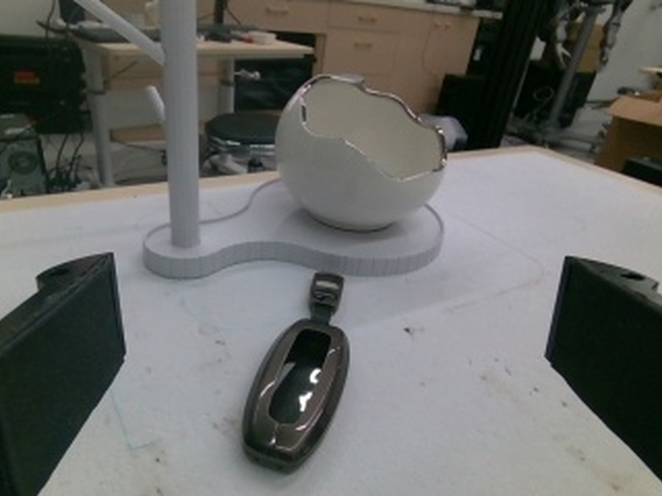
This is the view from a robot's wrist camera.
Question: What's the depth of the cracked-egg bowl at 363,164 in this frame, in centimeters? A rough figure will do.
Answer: Around 30 cm.

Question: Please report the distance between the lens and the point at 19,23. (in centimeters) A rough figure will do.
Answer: Estimated at 232 cm.

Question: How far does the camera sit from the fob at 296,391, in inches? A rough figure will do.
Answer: It's 8 in away.

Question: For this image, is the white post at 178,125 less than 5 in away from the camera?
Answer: No.

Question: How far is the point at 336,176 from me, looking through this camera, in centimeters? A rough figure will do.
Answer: The depth is 31 cm.

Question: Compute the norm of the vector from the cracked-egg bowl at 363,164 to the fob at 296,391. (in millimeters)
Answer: Just about 163 mm.

